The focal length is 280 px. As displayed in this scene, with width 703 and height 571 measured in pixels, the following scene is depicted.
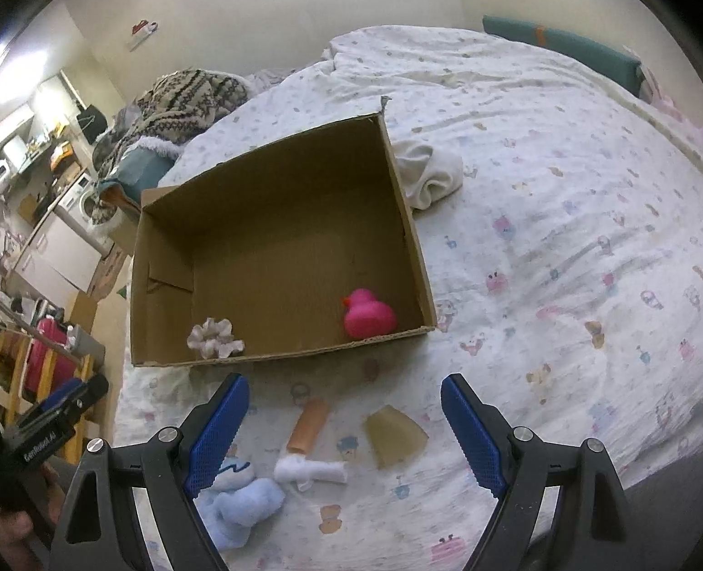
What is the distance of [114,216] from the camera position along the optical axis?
2.119 feet

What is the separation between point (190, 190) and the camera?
25.2 centimetres

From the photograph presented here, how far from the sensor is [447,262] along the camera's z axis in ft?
0.92

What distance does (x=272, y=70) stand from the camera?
1193 millimetres

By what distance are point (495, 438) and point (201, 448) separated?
0.09 m

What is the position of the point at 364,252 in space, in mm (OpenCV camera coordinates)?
(14, -34, 289)

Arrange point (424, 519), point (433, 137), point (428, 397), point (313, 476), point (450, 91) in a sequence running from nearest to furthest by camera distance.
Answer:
point (424, 519), point (313, 476), point (428, 397), point (433, 137), point (450, 91)

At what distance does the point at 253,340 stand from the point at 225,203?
161 millimetres

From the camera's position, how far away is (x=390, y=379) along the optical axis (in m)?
0.23

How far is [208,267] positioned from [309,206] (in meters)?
0.15

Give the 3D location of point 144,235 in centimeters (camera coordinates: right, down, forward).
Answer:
(-23.7, -6.2, 25.5)

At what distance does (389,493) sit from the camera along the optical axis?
16.5 centimetres

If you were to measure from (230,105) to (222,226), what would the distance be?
0.82 meters

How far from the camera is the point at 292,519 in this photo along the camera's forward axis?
0.17 m

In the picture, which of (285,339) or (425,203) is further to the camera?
(425,203)

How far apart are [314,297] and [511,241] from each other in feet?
0.72

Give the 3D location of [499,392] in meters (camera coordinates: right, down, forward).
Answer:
(0.114, 0.080, 0.182)

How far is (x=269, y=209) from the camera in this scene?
1.063ft

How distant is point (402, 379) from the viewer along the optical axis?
0.22 m

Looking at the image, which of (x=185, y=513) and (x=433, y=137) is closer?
(x=185, y=513)

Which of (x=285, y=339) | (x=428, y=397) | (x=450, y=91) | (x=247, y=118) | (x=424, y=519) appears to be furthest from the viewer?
(x=247, y=118)

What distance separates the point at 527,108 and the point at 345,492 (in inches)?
28.10
